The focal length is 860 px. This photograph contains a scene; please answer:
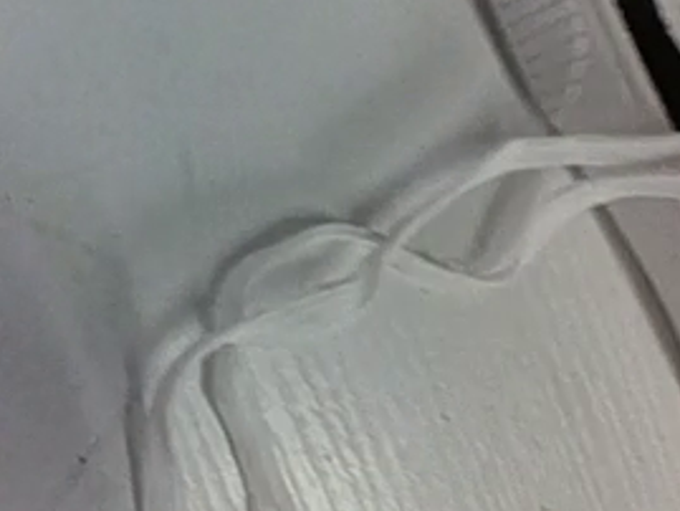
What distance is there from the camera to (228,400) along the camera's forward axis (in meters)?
0.185

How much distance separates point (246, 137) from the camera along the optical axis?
7.42 inches

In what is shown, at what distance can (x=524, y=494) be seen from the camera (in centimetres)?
20.9

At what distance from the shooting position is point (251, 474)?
186 mm

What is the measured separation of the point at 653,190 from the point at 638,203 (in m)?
0.012

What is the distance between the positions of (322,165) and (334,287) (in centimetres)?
2.8

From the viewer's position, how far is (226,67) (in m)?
0.188

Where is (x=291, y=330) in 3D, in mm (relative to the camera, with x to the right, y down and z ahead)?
(-11, 17, 191)

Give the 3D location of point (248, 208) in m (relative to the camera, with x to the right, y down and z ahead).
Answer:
(-0.020, -0.010, 0.188)

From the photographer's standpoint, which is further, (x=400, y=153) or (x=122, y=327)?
(x=400, y=153)

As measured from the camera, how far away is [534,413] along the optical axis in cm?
21.0

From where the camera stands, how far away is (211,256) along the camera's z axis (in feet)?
0.608

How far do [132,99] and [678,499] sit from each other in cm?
18.0

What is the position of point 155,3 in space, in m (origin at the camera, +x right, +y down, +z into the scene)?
(-0.041, -0.056, 0.183)

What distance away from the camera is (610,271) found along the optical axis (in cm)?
21.9

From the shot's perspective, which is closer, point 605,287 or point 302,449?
point 302,449

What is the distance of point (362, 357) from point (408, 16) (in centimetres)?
8.2

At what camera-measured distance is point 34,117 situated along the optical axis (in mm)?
174

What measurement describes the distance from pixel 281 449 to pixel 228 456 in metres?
0.012

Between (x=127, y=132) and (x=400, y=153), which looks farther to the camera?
(x=400, y=153)

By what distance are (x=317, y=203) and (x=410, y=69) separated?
0.133ft
